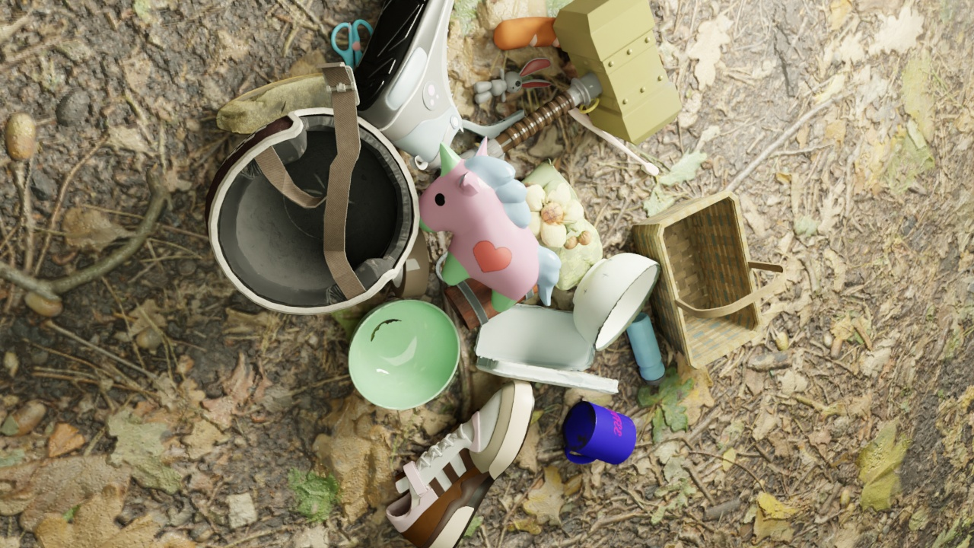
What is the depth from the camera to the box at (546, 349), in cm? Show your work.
Edges: (476, 359), (618, 382)
Physical size across the line of sight ≈ 20.9 cm
Apparent size = √((618 - 476)² + (382 - 359)²) = 144 px
Focal length ≈ 700 px
Depth = focal length · physical size / apparent size = 700 · 20.9 / 144 = 101.6 cm
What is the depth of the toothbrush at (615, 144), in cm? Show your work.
Edges: (570, 109), (658, 174)
Physical size across the line of sight ≈ 16.2 cm
Apparent size = √((658 - 570)² + (174 - 109)²) = 109 px
Depth = focal length · physical size / apparent size = 700 · 16.2 / 109 = 104.0 cm
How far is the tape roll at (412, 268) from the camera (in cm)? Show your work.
Edges: (426, 239), (397, 297)
Physical size across the line of sight ≈ 8.3 cm
Apparent size = √((426 - 397)² + (297 - 239)²) = 65 px
Depth = focal length · physical size / apparent size = 700 · 8.3 / 65 = 89.4 cm
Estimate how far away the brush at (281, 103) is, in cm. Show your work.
Edges: (216, 123), (328, 86)
Physical size across the line of sight ≈ 14.2 cm
Apparent size = √((328 - 216)² + (123 - 86)²) = 118 px
Depth = focal length · physical size / apparent size = 700 · 14.2 / 118 = 84.2 cm
